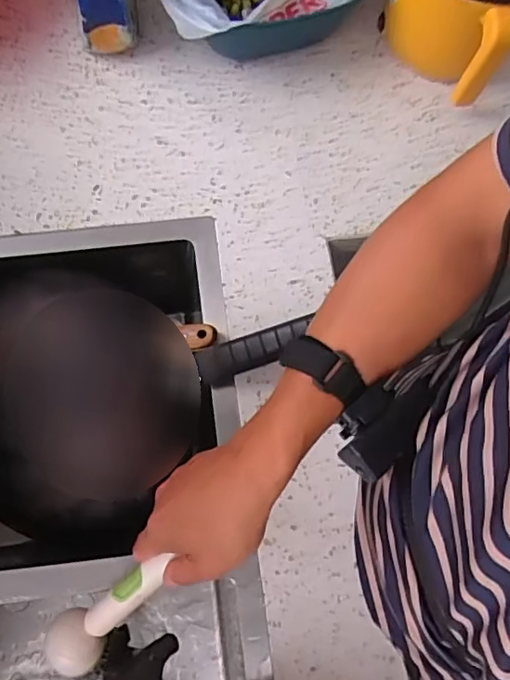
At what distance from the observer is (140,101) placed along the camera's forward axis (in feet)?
2.082

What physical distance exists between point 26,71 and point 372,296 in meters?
0.508

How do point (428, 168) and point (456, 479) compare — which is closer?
point (456, 479)

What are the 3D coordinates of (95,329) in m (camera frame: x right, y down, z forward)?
(-0.159, -0.009, 0.525)

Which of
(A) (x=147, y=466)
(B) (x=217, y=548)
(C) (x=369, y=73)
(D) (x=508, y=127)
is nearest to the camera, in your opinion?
(D) (x=508, y=127)

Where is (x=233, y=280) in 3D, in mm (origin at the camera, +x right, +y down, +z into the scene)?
(-27, -63, 593)

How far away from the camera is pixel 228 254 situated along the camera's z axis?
1.971ft

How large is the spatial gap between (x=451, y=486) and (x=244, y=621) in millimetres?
264

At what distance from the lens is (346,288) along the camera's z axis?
388 millimetres

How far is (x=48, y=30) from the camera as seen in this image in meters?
0.648

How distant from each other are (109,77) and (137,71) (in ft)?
0.112

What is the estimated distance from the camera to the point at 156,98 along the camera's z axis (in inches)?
25.17

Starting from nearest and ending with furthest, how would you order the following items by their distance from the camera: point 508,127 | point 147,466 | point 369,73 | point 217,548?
point 508,127, point 217,548, point 147,466, point 369,73

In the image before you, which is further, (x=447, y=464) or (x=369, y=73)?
(x=369, y=73)

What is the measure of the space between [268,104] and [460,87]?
8.21 inches

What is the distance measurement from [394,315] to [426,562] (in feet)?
0.518

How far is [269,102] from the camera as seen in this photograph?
659 millimetres

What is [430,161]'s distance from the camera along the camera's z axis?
2.175ft

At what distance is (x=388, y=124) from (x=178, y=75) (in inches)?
9.87

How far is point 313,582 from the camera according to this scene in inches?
20.07

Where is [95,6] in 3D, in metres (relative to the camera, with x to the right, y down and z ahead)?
(-0.168, -0.341, 0.565)

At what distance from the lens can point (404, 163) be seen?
2.161 feet
